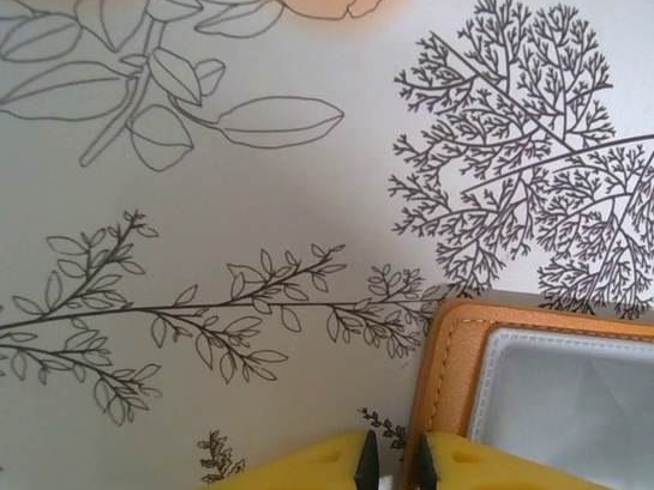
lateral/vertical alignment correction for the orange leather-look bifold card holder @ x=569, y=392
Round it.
right 0.04 meters; up 0.01 meters
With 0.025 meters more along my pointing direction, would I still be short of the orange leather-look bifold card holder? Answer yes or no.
no
